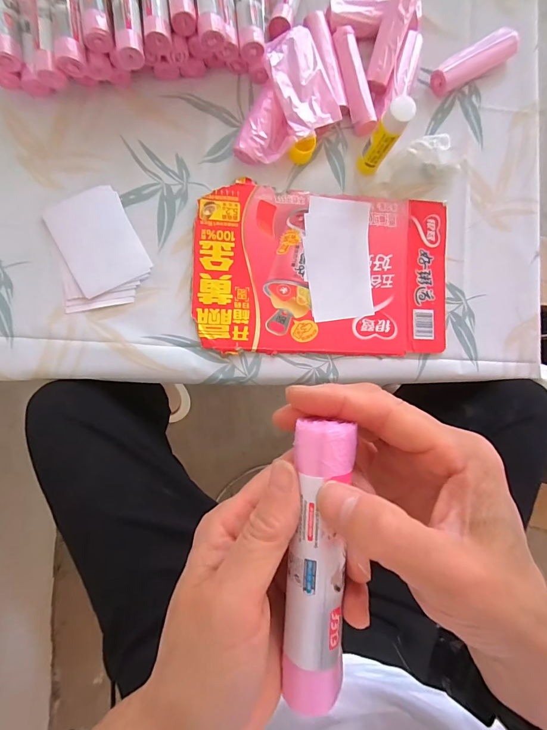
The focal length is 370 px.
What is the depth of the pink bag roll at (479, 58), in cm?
47.4
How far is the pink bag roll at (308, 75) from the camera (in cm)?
44.8
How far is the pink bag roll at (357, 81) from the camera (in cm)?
45.6
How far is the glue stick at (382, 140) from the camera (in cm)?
42.1
